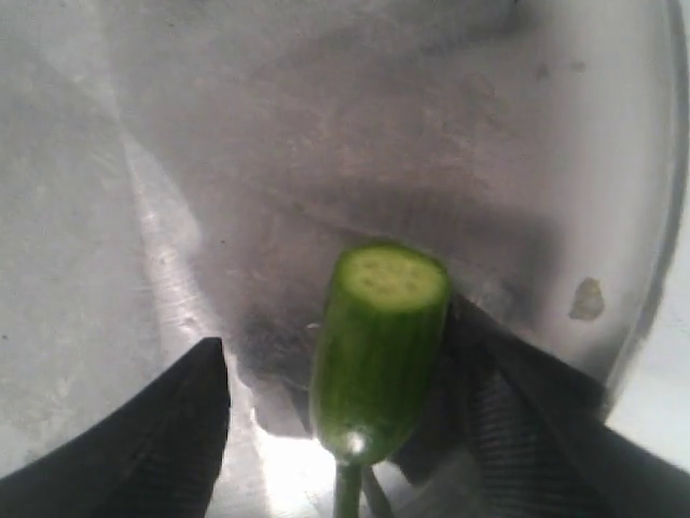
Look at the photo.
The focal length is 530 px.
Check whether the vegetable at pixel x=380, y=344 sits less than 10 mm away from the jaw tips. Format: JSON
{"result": false}
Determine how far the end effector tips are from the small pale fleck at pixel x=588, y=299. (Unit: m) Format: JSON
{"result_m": 0.05}
